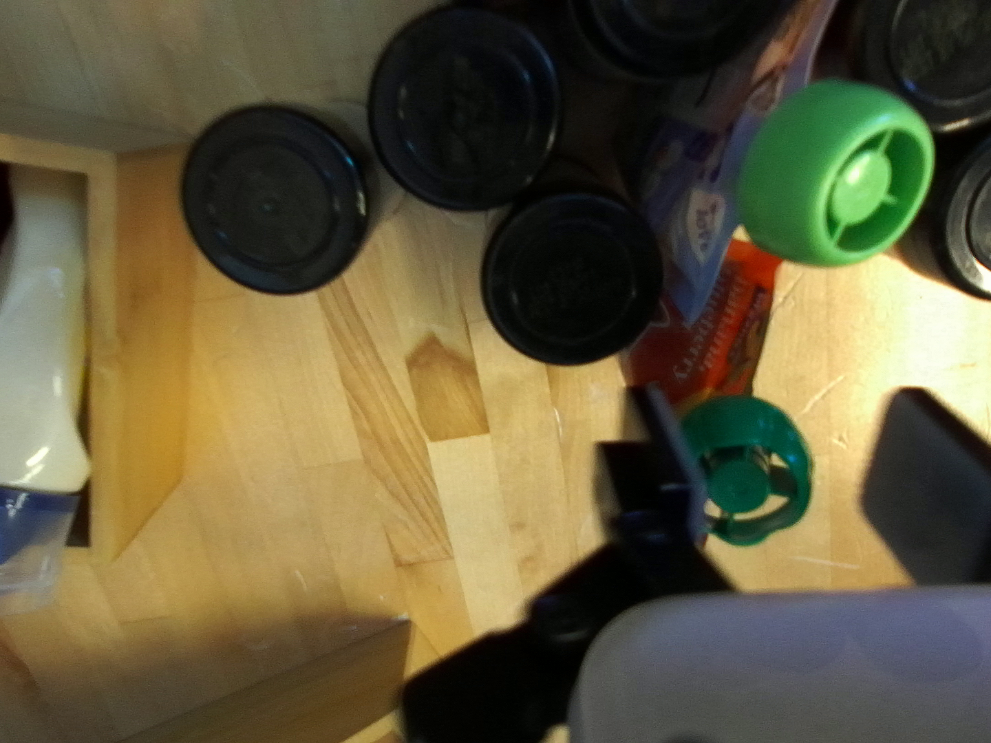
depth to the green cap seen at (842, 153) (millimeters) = 122
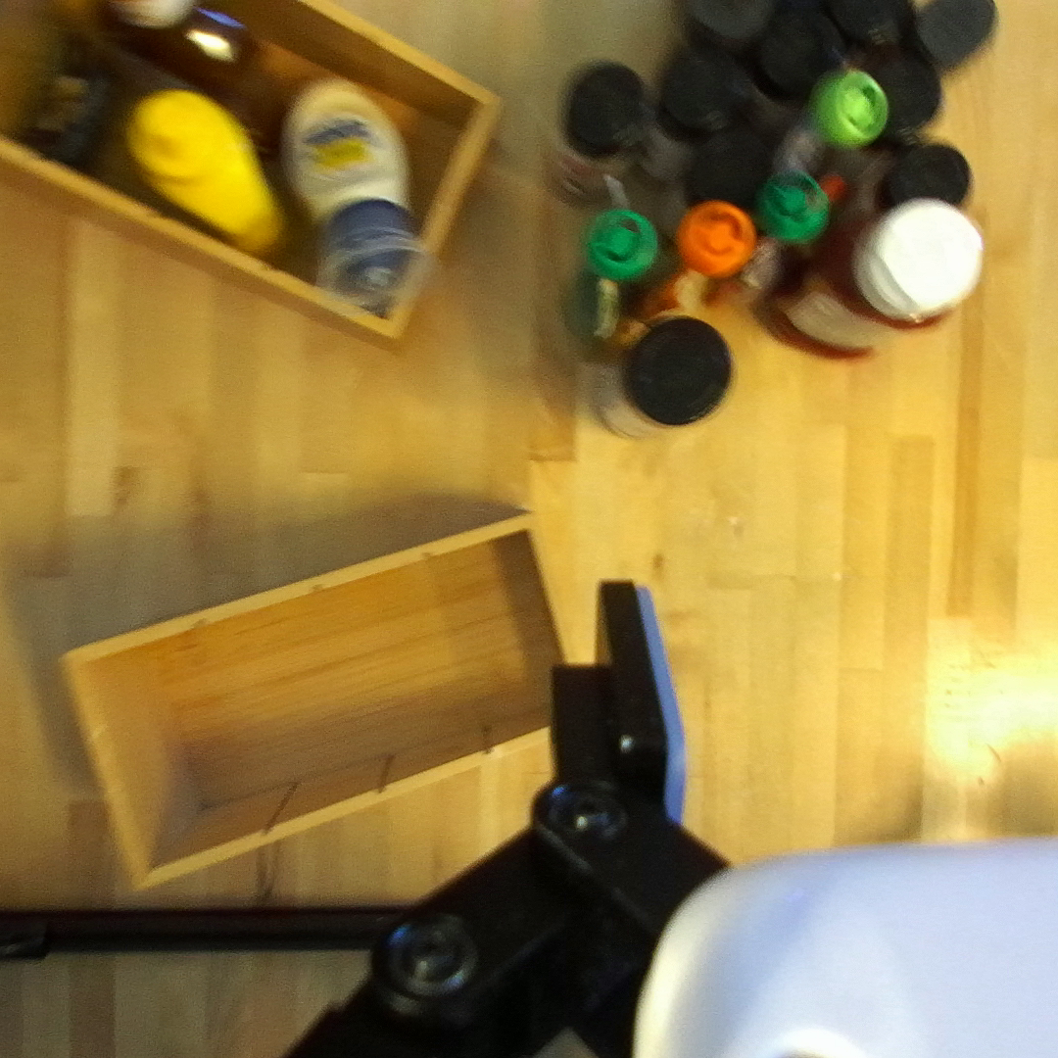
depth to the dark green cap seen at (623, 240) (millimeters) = 477
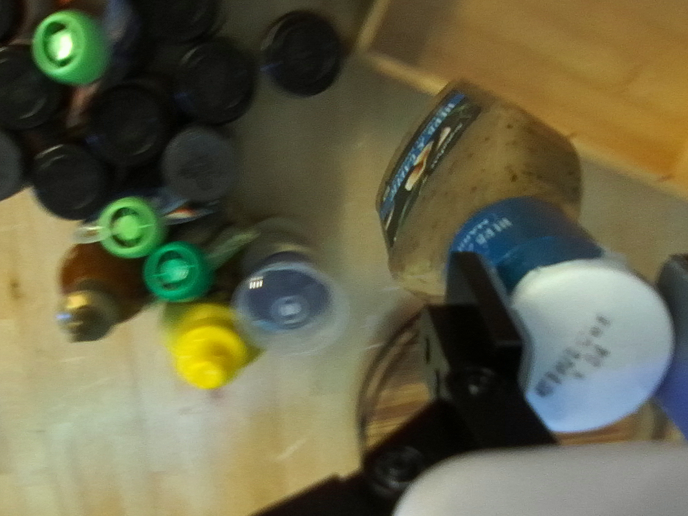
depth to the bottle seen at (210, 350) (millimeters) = 386
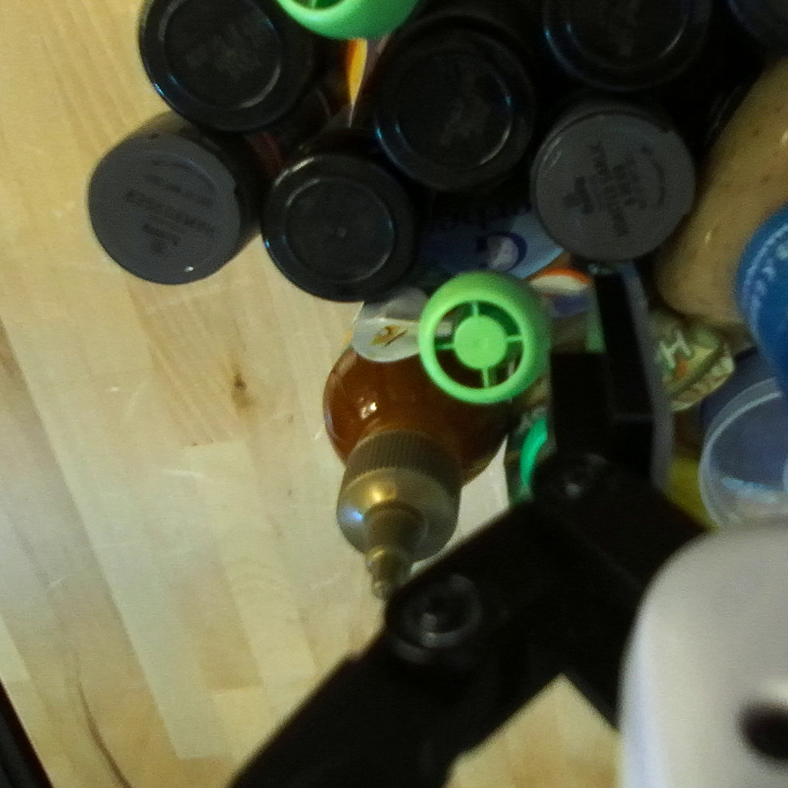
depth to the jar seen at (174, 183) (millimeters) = 242
